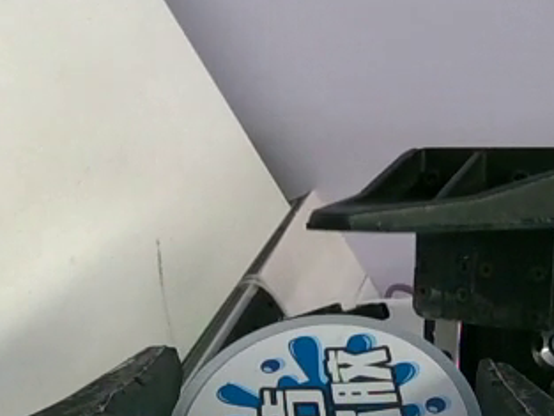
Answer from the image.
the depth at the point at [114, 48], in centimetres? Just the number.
64.0
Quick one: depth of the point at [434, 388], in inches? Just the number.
5.5
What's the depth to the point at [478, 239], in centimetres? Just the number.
23.5
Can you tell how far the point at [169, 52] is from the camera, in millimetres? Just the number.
709
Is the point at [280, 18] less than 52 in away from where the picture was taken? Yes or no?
Yes
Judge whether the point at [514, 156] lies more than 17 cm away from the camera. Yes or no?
Yes
